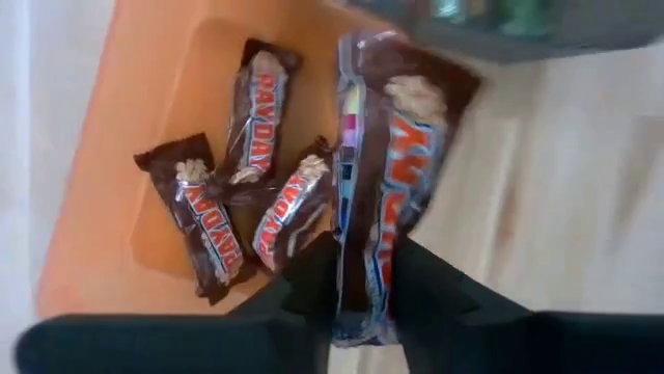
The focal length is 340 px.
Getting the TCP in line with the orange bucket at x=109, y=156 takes 15.2 cm to the left and 0.4 cm up.
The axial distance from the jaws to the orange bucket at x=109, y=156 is 10.7 cm.
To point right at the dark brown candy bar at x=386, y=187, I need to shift 0.4 cm to the right and 2.6 cm up.
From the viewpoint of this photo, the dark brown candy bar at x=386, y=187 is 8.8 cm away.
